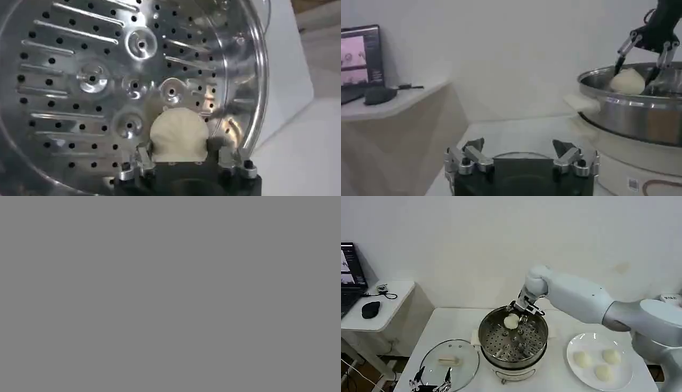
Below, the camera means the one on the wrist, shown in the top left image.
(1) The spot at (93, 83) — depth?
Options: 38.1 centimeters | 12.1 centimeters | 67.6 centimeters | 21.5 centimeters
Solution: 21.5 centimeters
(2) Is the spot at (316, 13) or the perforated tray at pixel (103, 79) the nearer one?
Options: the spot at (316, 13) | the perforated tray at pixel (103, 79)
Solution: the perforated tray at pixel (103, 79)
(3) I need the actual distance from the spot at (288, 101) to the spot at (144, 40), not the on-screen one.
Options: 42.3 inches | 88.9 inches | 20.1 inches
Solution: 20.1 inches
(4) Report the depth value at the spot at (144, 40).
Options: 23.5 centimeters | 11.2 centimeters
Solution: 23.5 centimeters
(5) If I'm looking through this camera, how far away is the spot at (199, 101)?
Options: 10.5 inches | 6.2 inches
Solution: 10.5 inches
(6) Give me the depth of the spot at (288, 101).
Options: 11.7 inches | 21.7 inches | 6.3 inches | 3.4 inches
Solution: 21.7 inches
